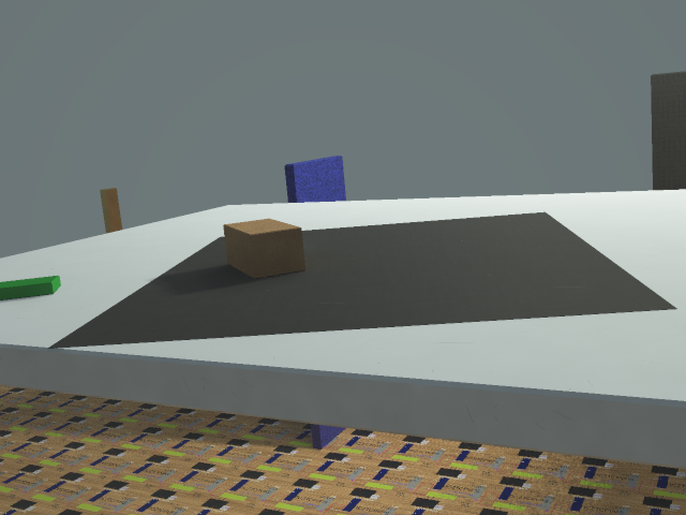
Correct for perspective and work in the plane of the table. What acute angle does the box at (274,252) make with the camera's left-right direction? Roughly 68°.
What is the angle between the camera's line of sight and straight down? Roughly 80°.
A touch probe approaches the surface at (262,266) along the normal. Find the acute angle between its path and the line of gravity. Roughly 90°.
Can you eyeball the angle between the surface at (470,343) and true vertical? Roughly 90°.
